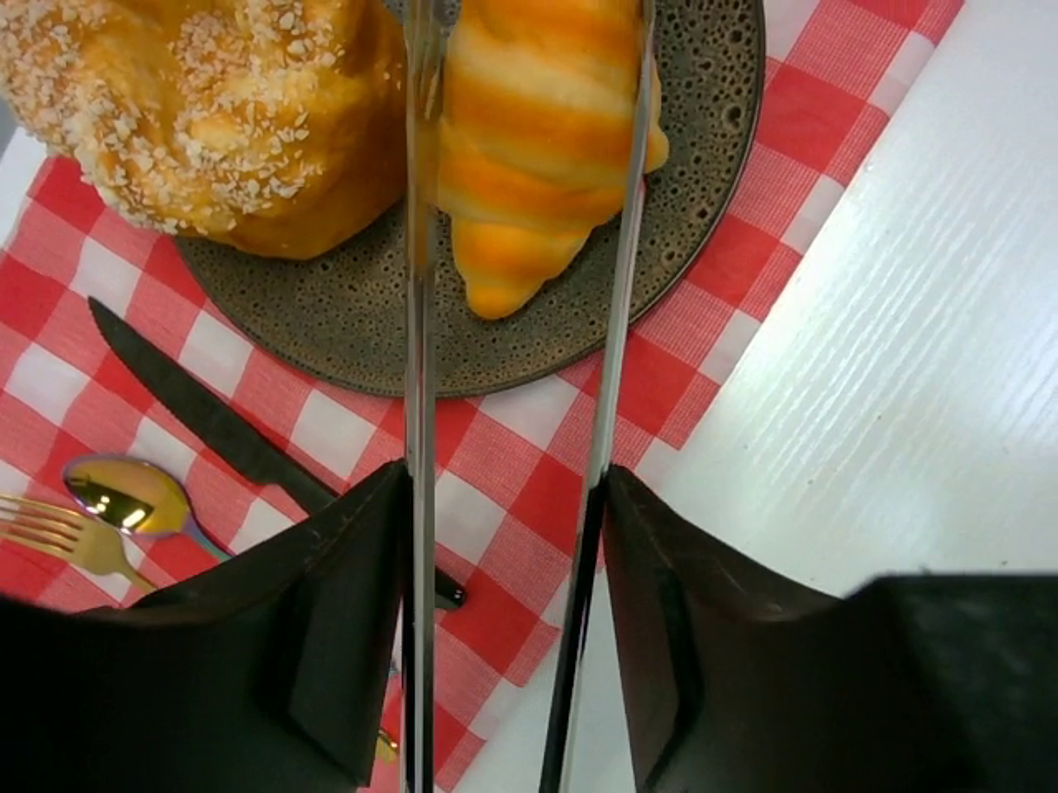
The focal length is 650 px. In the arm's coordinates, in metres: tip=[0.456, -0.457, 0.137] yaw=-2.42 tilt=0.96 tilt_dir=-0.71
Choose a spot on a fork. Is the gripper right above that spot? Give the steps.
Fork: pixel (83, 541)
Going straight down, the gripper lands at: (571, 463)
Offset right in the picture ≈ -0.222 m
Offset up in the picture ≈ -0.035 m
Picture right, in the arm's axes = (cos(yaw), sin(yaw)) = (cos(-2.42), sin(-2.42)) = (-0.751, -0.661)
Picture up, in the arm's axes = (-sin(yaw), cos(yaw)) = (0.661, -0.751)
Move = offset right · picture right + offset up · picture up = -0.222 · (-0.751, -0.661) + (-0.035) · (0.661, -0.751) = (0.144, 0.173) m
New position = tip + move = (0.456, -0.457) + (0.144, 0.173) = (0.600, -0.284) m
Distance to move = √(0.144² + 0.173²) = 0.225 m
Lined up (within 0.02 m)? 0.225 ≥ 0.02, so no
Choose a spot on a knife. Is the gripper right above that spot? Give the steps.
Knife: pixel (258, 461)
Going straight down, the gripper lands at: (571, 463)
Offset right in the picture ≈ -0.134 m
Offset up in the picture ≈ 0.001 m
Picture right, in the arm's axes = (cos(yaw), sin(yaw)) = (cos(-2.42), sin(-2.42)) = (-0.751, -0.661)
Picture up, in the arm's axes = (-sin(yaw), cos(yaw)) = (0.661, -0.751)
Move = offset right · picture right + offset up · picture up = -0.134 · (-0.751, -0.661) + 0.001 · (0.661, -0.751) = (0.101, 0.088) m
New position = tip + move = (0.456, -0.457) + (0.101, 0.088) = (0.557, -0.369) m
Distance to move = √(0.101² + 0.088²) = 0.134 m
Lined up (within 0.02 m)? 0.134 ≥ 0.02, so no
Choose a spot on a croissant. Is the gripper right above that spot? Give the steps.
Croissant: pixel (541, 73)
Going straight down, the gripper lands at: (571, 463)
Offset right in the picture ≈ 0.006 m (measured in the arm's xy plane; from this camera angle, the point appears left of the landing spot)
Offset up in the picture ≈ 0.107 m
Picture right, in the arm's axes = (cos(yaw), sin(yaw)) = (cos(-2.42), sin(-2.42)) = (-0.751, -0.661)
Picture up, in the arm's axes = (-sin(yaw), cos(yaw)) = (0.661, -0.751)
Move = offset right · picture right + offset up · picture up = 0.006 · (-0.751, -0.661) + 0.107 · (0.661, -0.751) = (0.066, -0.084) m
New position = tip + move = (0.456, -0.457) + (0.066, -0.084) = (0.522, -0.541) m
Distance to move = √(0.066² + (-0.084)²) = 0.107 m
Lined up (within 0.02 m)? 0.107 ≥ 0.02, so no
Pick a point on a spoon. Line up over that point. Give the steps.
Spoon: pixel (126, 491)
Going straight down, the gripper lands at: (571, 463)
Offset right in the picture ≈ -0.188 m
Offset up in the picture ≈ -0.011 m
Picture right, in the arm's axes = (cos(yaw), sin(yaw)) = (cos(-2.42), sin(-2.42)) = (-0.751, -0.661)
Picture up, in the arm's axes = (-sin(yaw), cos(yaw)) = (0.661, -0.751)
Move = offset right · picture right + offset up · picture up = -0.188 · (-0.751, -0.661) + (-0.011) · (0.661, -0.751) = (0.134, 0.133) m
New position = tip + move = (0.456, -0.457) + (0.134, 0.133) = (0.590, -0.324) m
Distance to move = √(0.134² + 0.133²) = 0.189 m
Lined up before the move (within 0.02 m)? 0.189 ≥ 0.02, so no
